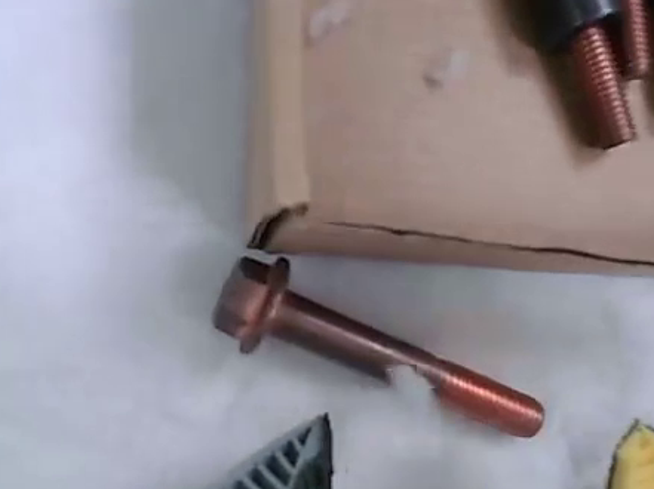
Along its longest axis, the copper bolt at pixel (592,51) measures 0.027m.
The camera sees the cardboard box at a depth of 0.153m.
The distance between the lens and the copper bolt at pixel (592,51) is 0.158m.
